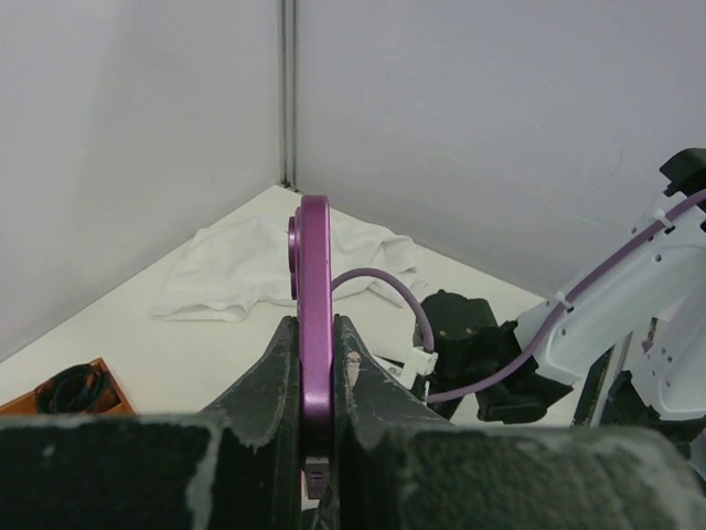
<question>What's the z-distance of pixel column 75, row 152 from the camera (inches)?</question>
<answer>25.2 inches</answer>
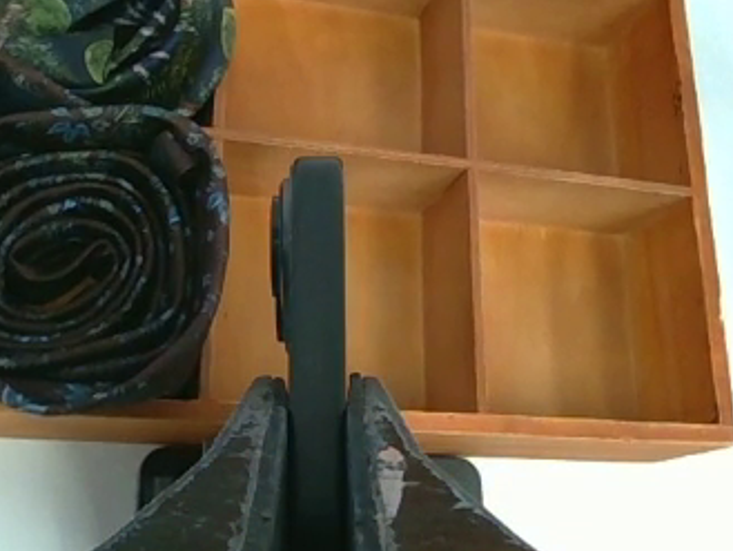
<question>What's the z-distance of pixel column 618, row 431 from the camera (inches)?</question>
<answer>11.9 inches</answer>
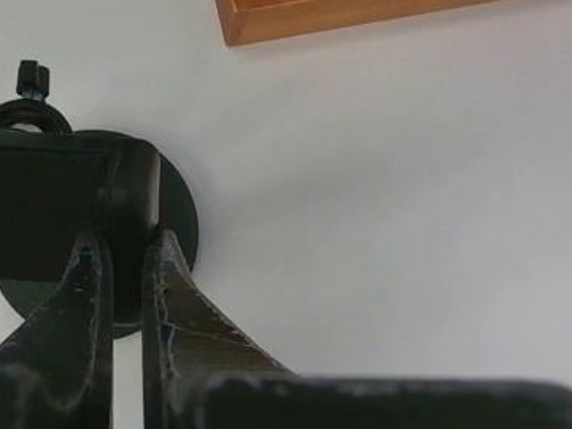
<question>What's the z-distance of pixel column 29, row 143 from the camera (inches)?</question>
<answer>5.5 inches</answer>
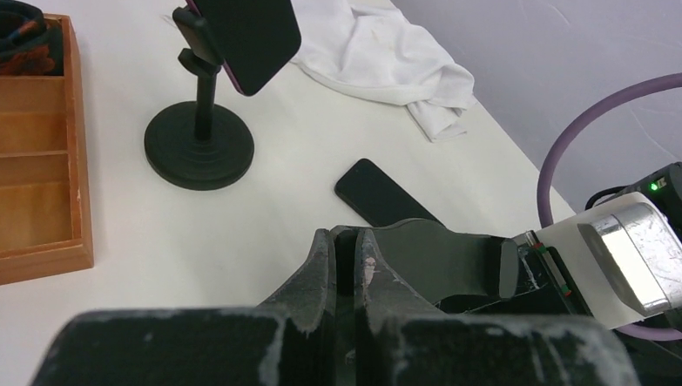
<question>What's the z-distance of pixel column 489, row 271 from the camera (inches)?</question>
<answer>6.5 inches</answer>
